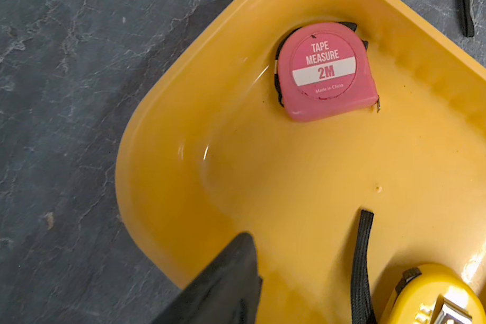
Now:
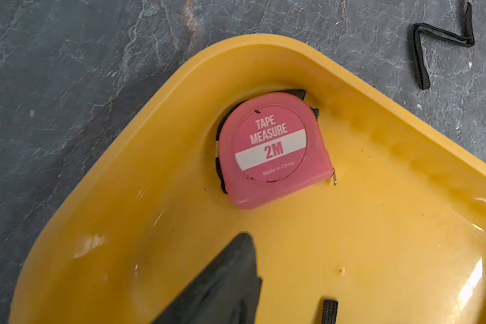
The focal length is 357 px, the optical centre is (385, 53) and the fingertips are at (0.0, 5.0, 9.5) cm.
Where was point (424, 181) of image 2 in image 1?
[461, 120]
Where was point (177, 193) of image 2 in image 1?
[240, 101]
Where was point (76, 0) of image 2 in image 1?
out of view
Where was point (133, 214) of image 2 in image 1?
[203, 114]
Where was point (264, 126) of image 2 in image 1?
[318, 50]
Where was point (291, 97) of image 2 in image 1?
[344, 28]
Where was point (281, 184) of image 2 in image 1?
[331, 102]
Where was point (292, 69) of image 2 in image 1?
out of view
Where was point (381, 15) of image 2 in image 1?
out of view
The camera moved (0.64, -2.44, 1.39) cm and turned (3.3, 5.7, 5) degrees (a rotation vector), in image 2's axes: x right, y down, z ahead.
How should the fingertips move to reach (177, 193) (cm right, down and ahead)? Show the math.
Match in image 1: (240, 101)
Lens distortion: small, but non-square pixels can throw off triangulation
Depth by eye ~ 20.7 cm
Right of the camera ~ -12.1 cm
Down from the camera ~ 7.6 cm
From the fingertips = (right, down, depth) - fingertips = (-12.1, 7.6, 20.7) - (0.0, 5.0, 9.5) = (-12.1, 2.6, 11.2) cm
Between the fingers? no
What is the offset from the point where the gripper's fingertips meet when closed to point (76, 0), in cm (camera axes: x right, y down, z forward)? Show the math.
Match in image 1: out of view, so can't triangulate
Depth by eye ~ 23.7 cm
Right of the camera ~ -20.7 cm
Down from the camera ~ -3.3 cm
From the fingertips = (right, down, depth) - fingertips = (-20.7, -3.3, 23.7) - (0.0, 5.0, 9.5) = (-20.7, -8.3, 14.2) cm
Between the fingers? no
